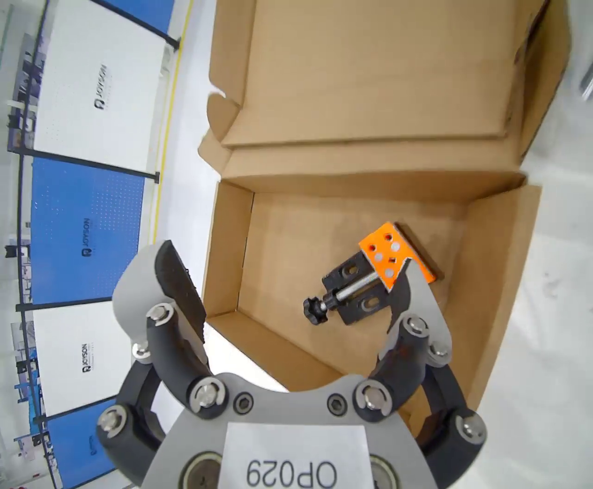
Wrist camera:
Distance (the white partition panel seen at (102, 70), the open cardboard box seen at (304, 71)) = 2.808 m.
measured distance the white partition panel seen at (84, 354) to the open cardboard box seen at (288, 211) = 3.392 m.
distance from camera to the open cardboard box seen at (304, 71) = 0.244 m.
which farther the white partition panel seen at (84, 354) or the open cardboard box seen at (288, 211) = The white partition panel.
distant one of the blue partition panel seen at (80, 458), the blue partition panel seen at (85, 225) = The blue partition panel seen at (80, 458).
